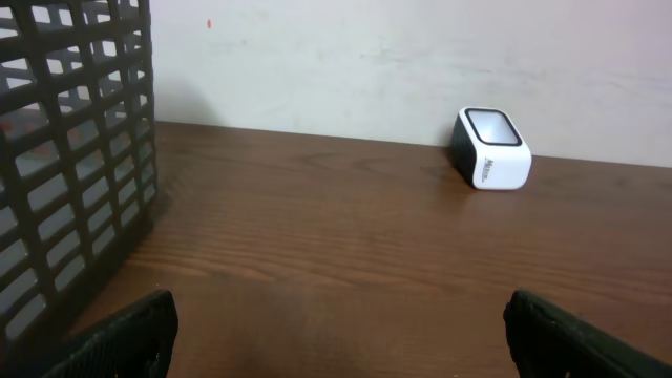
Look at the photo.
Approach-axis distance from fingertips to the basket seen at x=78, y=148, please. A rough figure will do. 14 cm
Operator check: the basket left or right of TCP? Left
